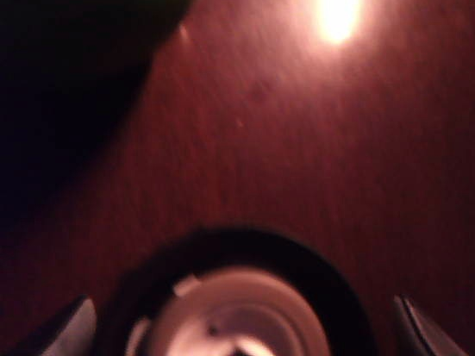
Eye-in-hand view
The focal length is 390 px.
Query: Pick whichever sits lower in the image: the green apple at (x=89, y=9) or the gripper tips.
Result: The gripper tips.
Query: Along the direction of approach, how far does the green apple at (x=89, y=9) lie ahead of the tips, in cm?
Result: About 1.8 centimetres.
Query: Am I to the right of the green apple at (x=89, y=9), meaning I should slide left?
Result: Yes
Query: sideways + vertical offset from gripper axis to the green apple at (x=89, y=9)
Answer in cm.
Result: 3.0 centimetres left and 6.4 centimetres up.
